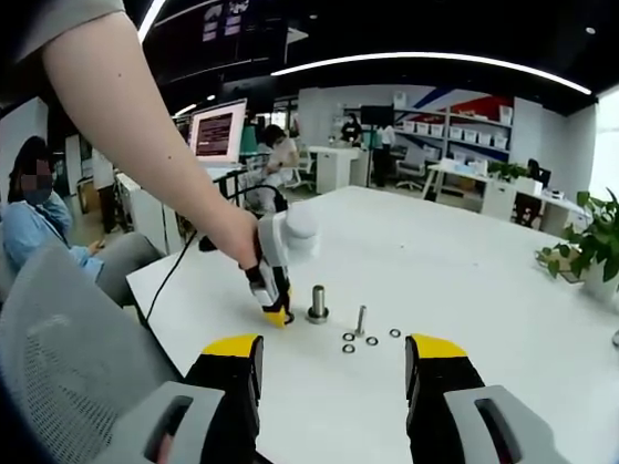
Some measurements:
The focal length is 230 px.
Prompt: distance from camera to pixel x=484, y=280? Reply in plain English.
Response: About 44.8 cm.

Prompt: Looking at this photo, is pixel x=186, y=320 or pixel x=292, y=39 farther from where the picture was taken? Reply in plain English.
Response: Pixel x=292, y=39, it's more distant.

Prompt: How far is pixel x=177, y=284 from where the picture was taken? Reply in plain English.
Response: Depth: 45.9 cm.

Prompt: In this picture, how far from the camera is pixel x=240, y=294? Reply in plain English.
Response: I'd estimate 44.3 cm.

Prompt: How far from the camera would you say pixel x=175, y=310 is? Reply in plain English.
Response: 38.2 cm or so.

Prompt: Please tell me the depth of pixel x=389, y=347 as seen from the camera. Reply in plain English.
Response: It's 31.5 cm away.

Prompt: Straight-line distance, pixel x=175, y=310 to pixel x=177, y=284? Reply in plain English.
Response: Roughly 9.2 cm in a straight line.

